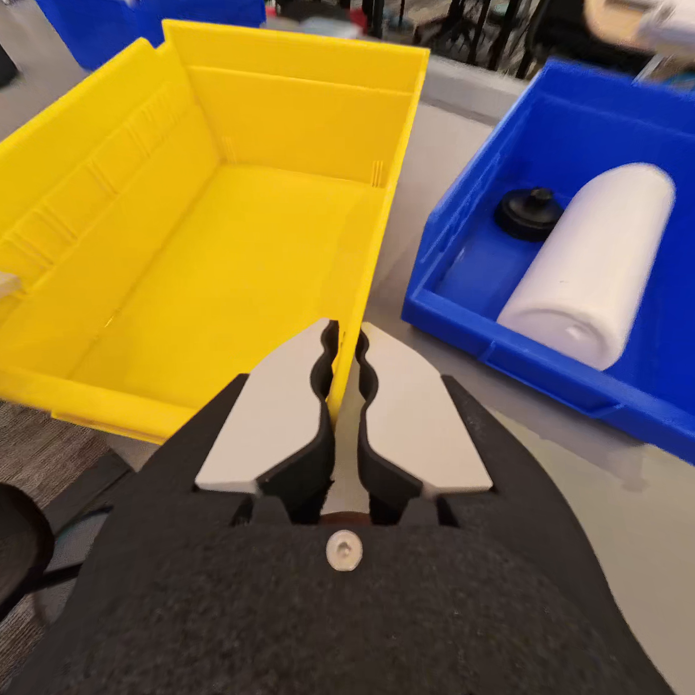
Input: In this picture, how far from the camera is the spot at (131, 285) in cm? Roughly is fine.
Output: 24 cm
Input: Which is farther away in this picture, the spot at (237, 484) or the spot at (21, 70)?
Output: the spot at (21, 70)
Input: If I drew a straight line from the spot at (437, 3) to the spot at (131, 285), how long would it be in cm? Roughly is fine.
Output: 449 cm
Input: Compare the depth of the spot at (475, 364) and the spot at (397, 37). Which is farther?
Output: the spot at (397, 37)
